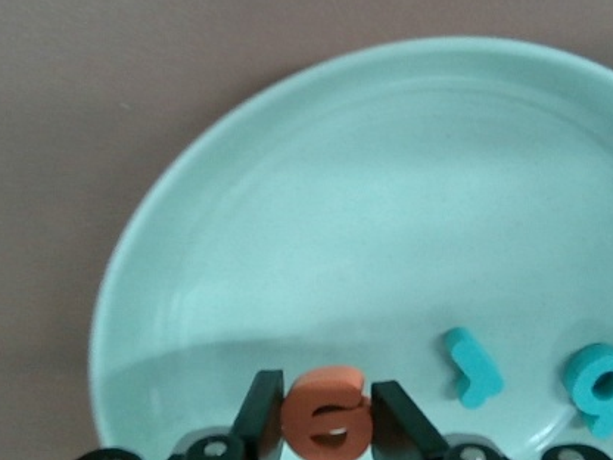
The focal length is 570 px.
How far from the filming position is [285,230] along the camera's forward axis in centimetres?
17.4

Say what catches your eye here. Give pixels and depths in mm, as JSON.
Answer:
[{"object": "green plate", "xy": [429, 183], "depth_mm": 168}]

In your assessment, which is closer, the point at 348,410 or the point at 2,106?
the point at 348,410

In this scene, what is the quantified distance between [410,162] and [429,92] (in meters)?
0.02

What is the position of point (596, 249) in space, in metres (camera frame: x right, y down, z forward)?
(0.092, 0.007, 0.172)

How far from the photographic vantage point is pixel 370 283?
18.0 centimetres

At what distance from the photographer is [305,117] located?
0.518ft

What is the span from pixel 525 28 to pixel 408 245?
73 mm

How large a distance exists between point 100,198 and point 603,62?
0.515 ft

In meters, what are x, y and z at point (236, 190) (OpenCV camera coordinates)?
(-0.020, -0.011, 0.168)

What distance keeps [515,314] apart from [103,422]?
13.1 centimetres

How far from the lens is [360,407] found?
14.7cm

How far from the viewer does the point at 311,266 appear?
17.8 centimetres

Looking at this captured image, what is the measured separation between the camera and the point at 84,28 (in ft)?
0.53

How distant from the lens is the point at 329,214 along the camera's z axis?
172mm

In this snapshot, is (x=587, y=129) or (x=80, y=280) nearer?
(x=587, y=129)

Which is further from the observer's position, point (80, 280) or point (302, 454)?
point (80, 280)

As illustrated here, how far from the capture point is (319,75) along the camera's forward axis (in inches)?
5.76
